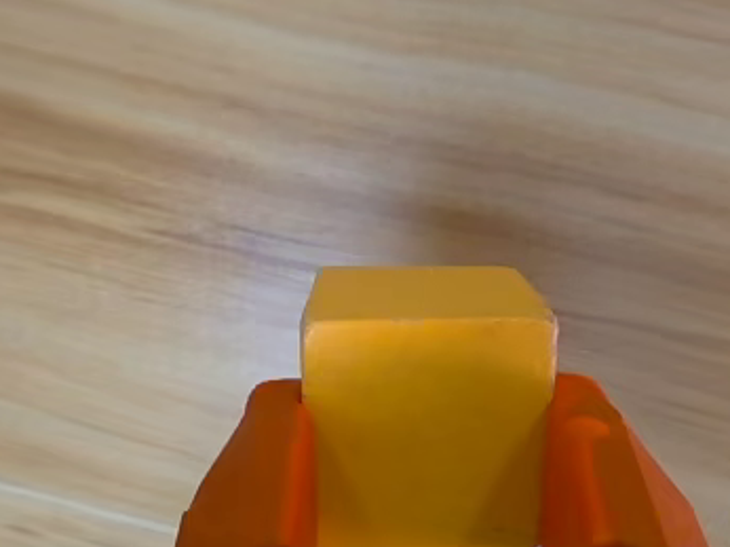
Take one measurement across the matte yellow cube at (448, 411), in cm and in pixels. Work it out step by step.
Physical span: about 3.7 cm
Edges: (311, 411), (545, 411)
Span in pixels = 545 - 311 = 234 px
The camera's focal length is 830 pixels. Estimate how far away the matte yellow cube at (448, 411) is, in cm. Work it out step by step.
Distance = focal length * physical span / span in pixels = 830 * 3.7 / 234 = 13.1 cm
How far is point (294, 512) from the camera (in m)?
0.110
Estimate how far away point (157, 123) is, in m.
0.243
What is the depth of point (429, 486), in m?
0.136
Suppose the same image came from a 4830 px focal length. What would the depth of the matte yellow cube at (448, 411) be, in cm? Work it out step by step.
Distance = focal length * physical span / span in pixels = 4830 * 3.7 / 234 = 76.4 cm
